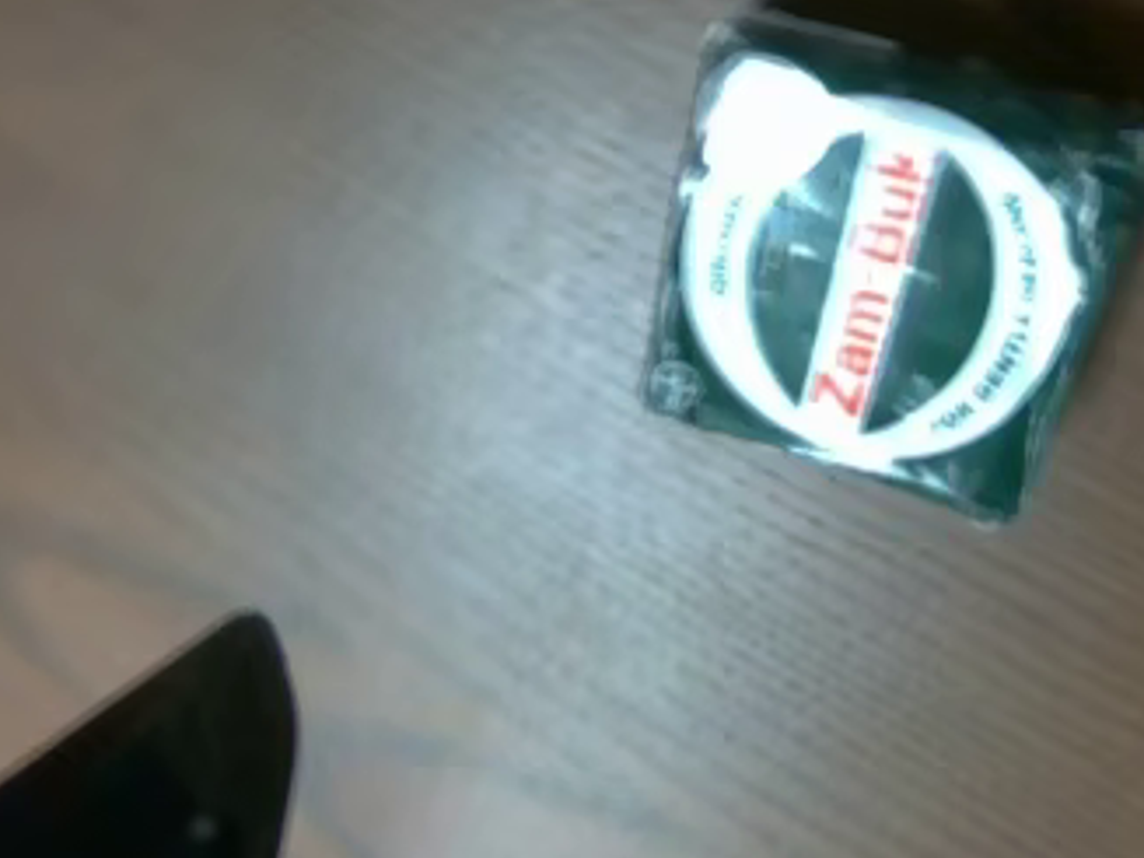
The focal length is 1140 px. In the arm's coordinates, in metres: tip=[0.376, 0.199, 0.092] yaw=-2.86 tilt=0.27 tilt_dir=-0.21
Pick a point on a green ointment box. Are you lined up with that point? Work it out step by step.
Green ointment box: at (914, 201)
Where the gripper would land: (839, 365)
Error right in the picture ≈ 0.009 m
Error up in the picture ≈ 0.024 m
Picture right, in the arm's axes = (cos(yaw), sin(yaw)) = (cos(-2.86), sin(-2.86)) = (-0.961, -0.278)
Picture up, in the arm's axes = (-sin(yaw), cos(yaw)) = (0.278, -0.961)
Move = error right * picture right + error up * picture up = 0.009 * (-0.961, -0.278) + 0.024 * (0.278, -0.961) = (-0.002, -0.026) m
Goal = tip + move = (0.376, 0.199) + (-0.002, -0.026) = (0.374, 0.173) m
Distance to move = sqrt((-0.002)^2 + (-0.026)^2) = 0.026 m
Lined up (within 0.02 m)? 0.026 >= 0.02, so no
